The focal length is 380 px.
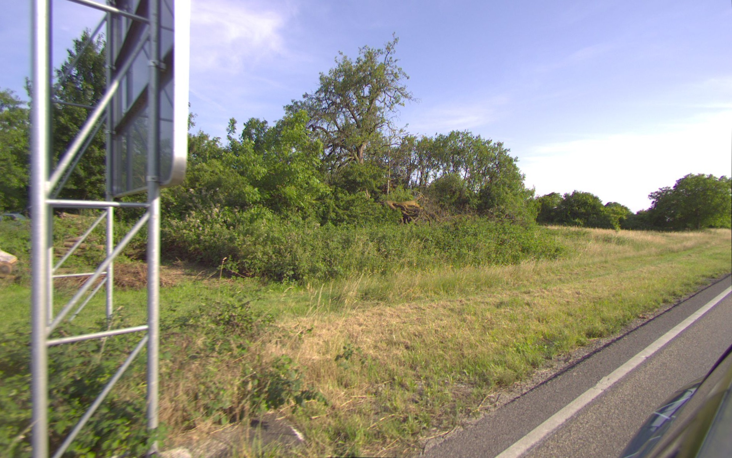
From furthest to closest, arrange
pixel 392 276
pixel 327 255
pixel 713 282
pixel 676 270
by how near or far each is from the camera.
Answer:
pixel 676 270
pixel 713 282
pixel 327 255
pixel 392 276

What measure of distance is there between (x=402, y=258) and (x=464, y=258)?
2654 mm

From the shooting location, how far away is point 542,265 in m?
13.3

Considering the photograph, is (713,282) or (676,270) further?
(676,270)

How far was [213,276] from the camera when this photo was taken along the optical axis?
10494 millimetres

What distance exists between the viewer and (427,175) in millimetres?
35924

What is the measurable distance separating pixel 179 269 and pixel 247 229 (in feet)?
7.80

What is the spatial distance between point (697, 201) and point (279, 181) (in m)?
74.5

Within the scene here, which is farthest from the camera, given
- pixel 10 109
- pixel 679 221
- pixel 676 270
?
pixel 679 221

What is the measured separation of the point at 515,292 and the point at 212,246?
31.1 feet

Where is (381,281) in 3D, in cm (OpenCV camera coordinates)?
(50, 132, 913)

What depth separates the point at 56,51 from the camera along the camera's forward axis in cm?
179

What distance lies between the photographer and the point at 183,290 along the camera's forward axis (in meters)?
8.45

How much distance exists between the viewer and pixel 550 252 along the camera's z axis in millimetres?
16741

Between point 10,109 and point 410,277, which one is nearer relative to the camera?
point 410,277

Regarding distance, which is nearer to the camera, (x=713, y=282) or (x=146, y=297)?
(x=146, y=297)

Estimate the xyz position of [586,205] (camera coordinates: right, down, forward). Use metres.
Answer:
(44.66, -3.54, 74.88)

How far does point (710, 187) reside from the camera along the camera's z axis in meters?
61.8

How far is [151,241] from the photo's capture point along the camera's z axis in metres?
14.7

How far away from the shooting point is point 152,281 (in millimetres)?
8565

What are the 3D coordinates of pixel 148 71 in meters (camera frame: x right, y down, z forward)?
(-1.12, -0.78, 2.00)

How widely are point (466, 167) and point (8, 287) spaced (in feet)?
99.8

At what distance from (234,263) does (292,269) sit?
1.51 metres
